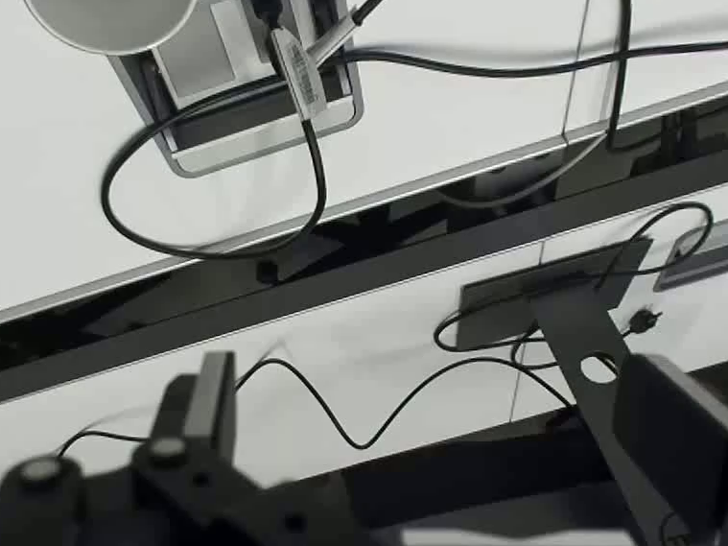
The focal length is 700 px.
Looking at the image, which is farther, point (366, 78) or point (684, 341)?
point (684, 341)

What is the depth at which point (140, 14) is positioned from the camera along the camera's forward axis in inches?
14.10

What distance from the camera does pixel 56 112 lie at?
0.486 m

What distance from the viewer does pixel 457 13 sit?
0.518m

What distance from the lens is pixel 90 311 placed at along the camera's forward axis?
2.328 ft

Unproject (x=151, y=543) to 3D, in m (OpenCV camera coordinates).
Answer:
(-0.034, 0.043, 0.108)

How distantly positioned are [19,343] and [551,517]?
25.90 inches

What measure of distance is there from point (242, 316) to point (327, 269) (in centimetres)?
12.2

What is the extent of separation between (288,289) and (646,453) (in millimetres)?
651

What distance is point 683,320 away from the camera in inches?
45.76

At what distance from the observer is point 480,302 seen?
2.984 feet

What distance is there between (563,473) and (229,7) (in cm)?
69.3

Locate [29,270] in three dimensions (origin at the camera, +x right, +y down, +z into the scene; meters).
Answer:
(-0.307, -0.003, 0.620)

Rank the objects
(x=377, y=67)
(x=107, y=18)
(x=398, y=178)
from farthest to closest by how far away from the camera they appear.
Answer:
(x=398, y=178), (x=377, y=67), (x=107, y=18)

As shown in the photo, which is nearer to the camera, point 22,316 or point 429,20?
point 429,20

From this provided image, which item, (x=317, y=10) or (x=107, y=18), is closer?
(x=107, y=18)

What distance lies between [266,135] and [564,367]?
486 millimetres

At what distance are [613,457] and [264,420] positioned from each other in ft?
1.635

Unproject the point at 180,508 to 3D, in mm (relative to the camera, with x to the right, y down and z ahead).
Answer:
(-26, 34, 98)

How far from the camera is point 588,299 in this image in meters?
0.905

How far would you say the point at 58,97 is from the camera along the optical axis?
476mm

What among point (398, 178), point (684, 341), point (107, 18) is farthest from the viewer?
point (684, 341)

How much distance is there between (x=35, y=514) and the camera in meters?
0.091
